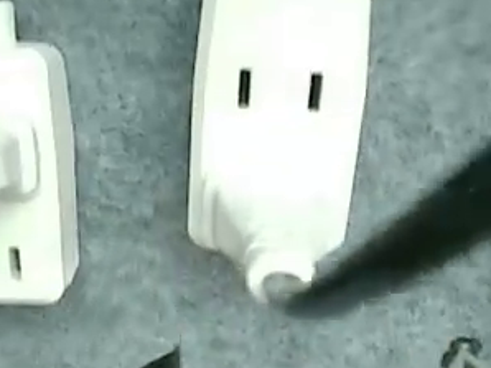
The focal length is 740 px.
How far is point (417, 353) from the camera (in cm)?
16.7
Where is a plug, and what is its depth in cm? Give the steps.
Location: (284, 27)
Opposite edges: (194, 107), (362, 117)
Size in the image = √((362 − 194)² + (117 − 107)²) = 168 px
True size ≈ 2.9 cm
Distance = focal length × true size ÷ size in the image = 740 × 2.9 ÷ 168 = 12.8 cm
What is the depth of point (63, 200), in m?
0.14
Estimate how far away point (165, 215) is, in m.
0.16
